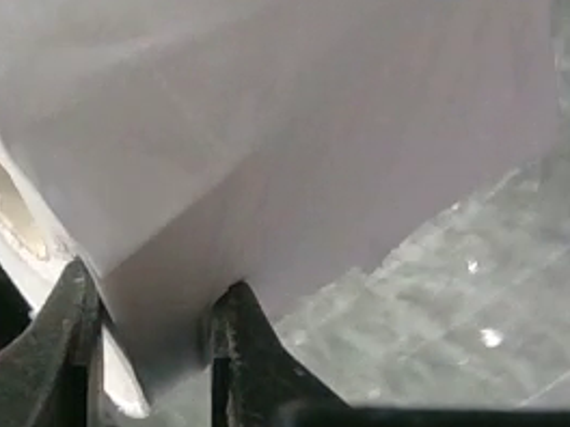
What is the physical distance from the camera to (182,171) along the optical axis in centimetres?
11.0

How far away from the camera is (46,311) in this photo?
0.385 ft

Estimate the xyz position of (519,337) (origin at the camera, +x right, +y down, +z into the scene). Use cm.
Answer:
(9.1, 4.8, 34.4)

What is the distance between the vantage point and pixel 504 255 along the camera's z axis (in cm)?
34.6

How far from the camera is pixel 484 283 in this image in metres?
0.35

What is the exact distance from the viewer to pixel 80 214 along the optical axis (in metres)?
0.11

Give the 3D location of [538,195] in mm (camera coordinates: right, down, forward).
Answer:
(96, -7, 334)

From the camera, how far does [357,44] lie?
11.8cm

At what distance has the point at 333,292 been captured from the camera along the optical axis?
16.19 inches

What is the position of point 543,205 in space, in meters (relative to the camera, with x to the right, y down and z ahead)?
(0.097, -0.003, 0.333)

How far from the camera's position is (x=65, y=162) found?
0.345 ft

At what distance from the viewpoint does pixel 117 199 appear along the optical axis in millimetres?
108
